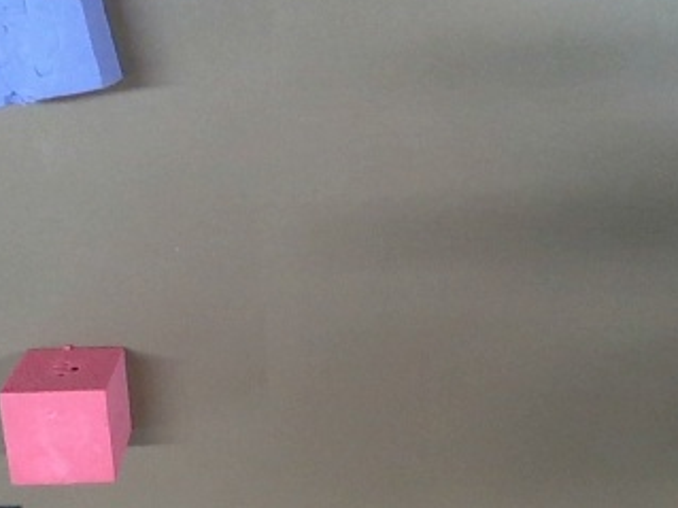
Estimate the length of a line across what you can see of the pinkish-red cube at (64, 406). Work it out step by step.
Real size ≈ 8.1 cm
Edges: (63, 347), (67, 483)
Size in pixels = √((67 - 63)² + (483 - 347)²) = 136 px
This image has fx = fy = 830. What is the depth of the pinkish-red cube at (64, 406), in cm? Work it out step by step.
Distance = focal length × real size / size in pixels = 830 × 8.1 / 136 = 49.4 cm
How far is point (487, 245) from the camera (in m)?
0.511
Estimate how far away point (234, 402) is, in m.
0.532
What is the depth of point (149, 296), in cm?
50.8
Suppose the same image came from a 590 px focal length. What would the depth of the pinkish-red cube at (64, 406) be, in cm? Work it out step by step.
Distance = focal length × real size / size in pixels = 590 × 8.1 / 136 = 35.1 cm
